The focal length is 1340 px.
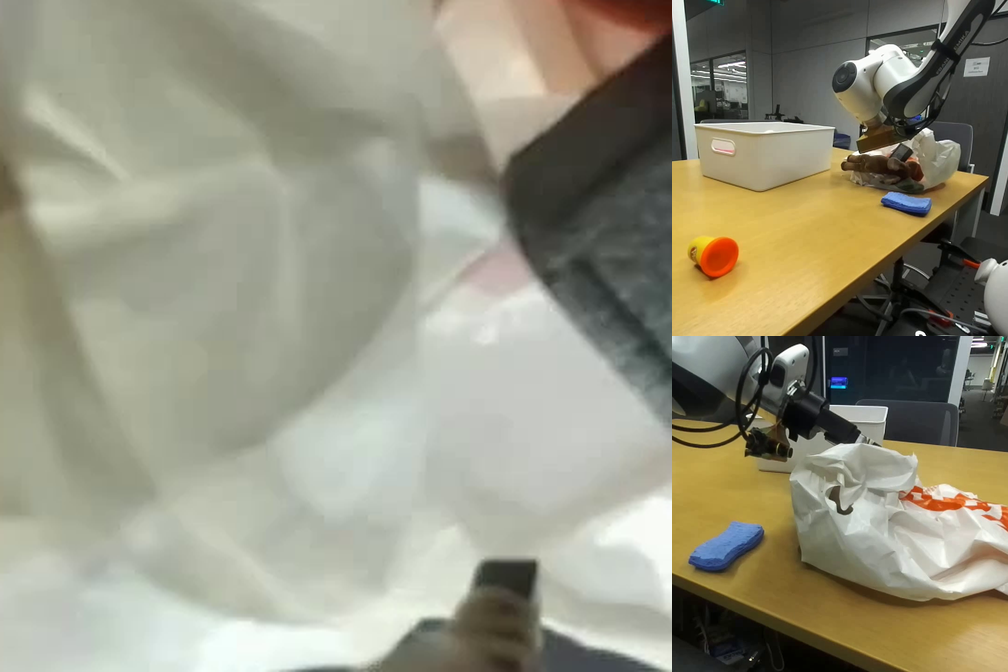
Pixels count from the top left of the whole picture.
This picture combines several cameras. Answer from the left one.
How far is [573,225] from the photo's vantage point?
17.1 centimetres

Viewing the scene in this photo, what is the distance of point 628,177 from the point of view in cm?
16.7

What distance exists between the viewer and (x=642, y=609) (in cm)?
22.4

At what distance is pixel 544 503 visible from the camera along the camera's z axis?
21.6cm

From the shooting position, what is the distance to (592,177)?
0.169 metres

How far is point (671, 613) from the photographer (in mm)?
224

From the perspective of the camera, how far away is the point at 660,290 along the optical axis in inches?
6.82
